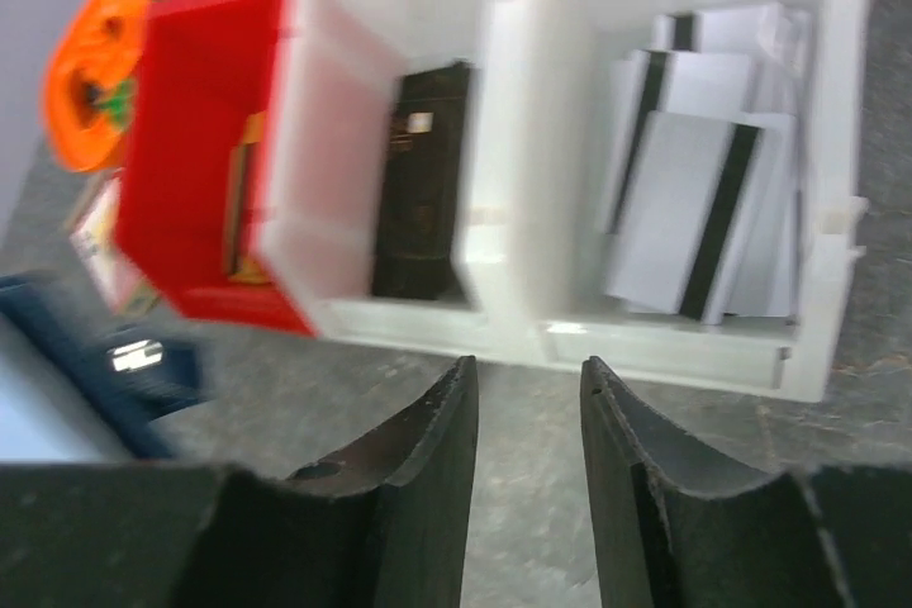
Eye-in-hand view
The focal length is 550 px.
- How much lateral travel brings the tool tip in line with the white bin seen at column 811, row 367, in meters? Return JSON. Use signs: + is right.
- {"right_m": 0.10}
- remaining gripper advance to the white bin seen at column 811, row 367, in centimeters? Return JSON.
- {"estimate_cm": 2}
